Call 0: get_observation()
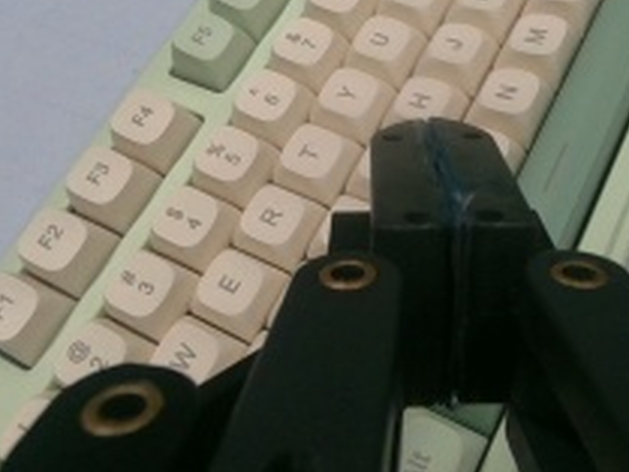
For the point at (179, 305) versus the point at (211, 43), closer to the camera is the point at (179, 305).
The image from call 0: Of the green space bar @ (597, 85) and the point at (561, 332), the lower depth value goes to the point at (561, 332).
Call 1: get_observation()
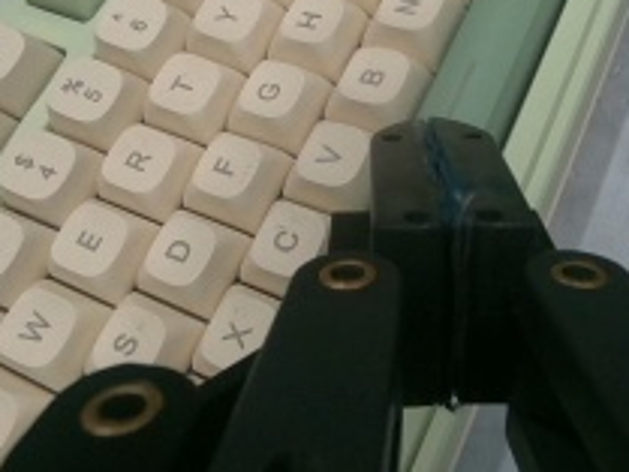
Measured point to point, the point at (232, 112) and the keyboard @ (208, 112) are 0.5 cm apart.
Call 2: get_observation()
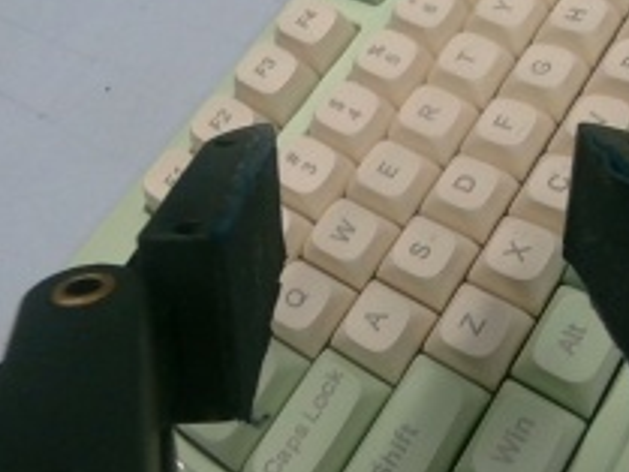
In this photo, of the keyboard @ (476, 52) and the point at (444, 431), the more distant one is the keyboard @ (476, 52).
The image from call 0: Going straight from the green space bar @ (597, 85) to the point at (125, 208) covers 12.0 cm.
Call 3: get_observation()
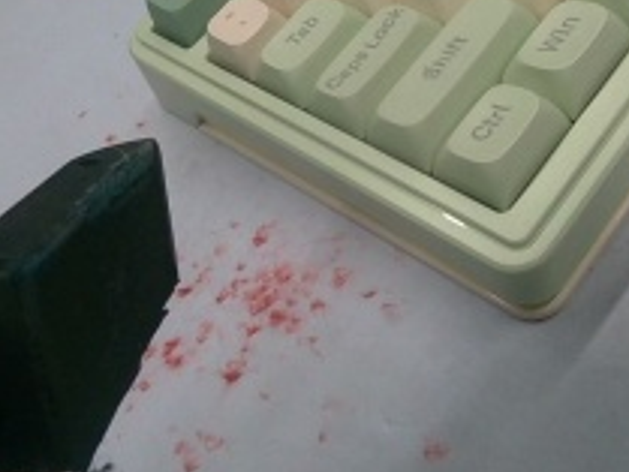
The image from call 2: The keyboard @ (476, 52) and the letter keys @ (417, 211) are 4.6 cm apart.
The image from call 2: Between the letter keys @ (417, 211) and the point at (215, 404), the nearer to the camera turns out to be the point at (215, 404).
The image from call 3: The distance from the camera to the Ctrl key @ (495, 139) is 11.7 cm.
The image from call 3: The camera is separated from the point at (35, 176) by 23.4 cm.
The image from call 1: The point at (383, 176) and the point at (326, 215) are 2.8 cm apart.
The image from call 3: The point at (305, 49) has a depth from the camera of 15.0 cm.
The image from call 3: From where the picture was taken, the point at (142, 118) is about 22.3 cm away.
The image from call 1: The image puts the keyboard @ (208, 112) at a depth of 13.9 cm.
